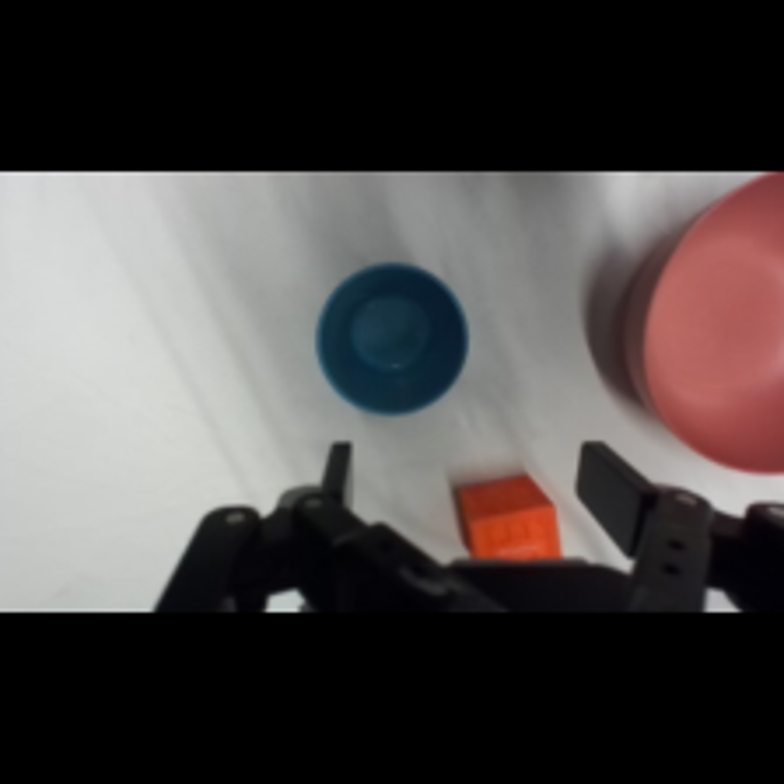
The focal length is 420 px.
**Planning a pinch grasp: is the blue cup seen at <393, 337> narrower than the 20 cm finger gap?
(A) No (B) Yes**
B

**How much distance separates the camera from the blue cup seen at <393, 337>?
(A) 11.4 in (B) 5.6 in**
A

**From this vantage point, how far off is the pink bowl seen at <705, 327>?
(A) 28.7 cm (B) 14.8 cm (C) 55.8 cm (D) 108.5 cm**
A

